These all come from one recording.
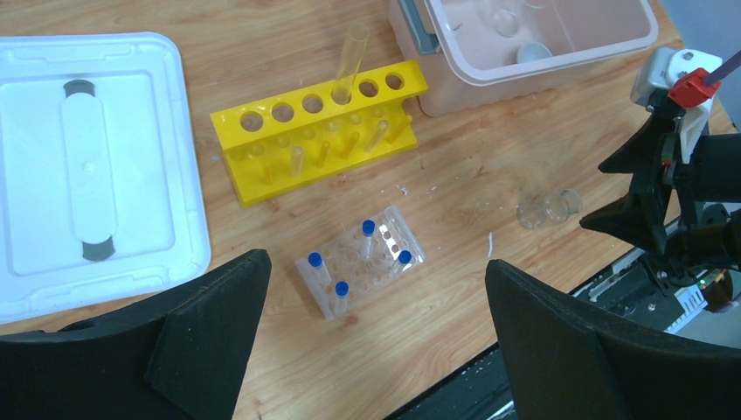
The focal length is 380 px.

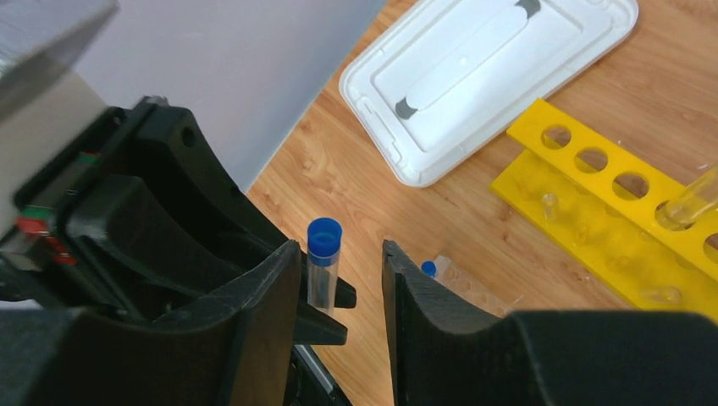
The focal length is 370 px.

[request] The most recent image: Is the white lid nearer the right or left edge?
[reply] right
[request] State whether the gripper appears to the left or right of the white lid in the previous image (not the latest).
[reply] right
